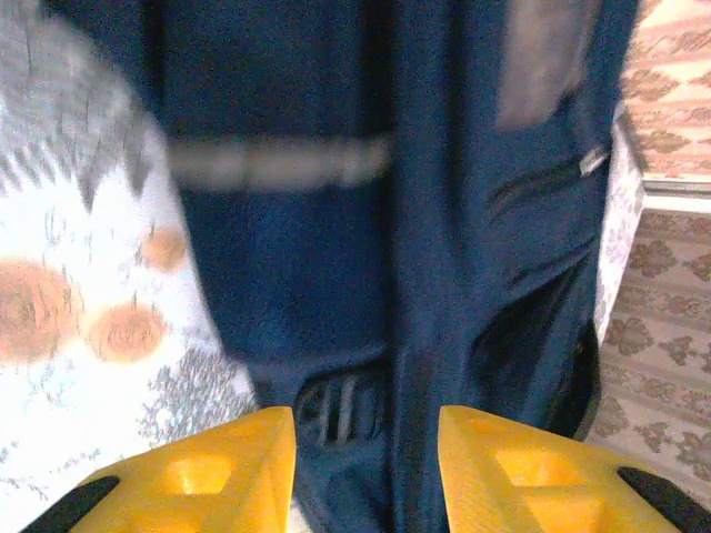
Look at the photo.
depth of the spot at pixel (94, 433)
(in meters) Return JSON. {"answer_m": 0.185}
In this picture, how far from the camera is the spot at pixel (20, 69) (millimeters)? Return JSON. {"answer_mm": 146}
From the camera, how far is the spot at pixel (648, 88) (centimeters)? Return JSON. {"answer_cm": 54.0}
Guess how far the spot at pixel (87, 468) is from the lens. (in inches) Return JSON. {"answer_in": 7.3}
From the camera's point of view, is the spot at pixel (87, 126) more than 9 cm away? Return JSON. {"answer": true}
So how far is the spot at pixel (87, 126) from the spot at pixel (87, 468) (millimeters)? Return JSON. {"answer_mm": 143}
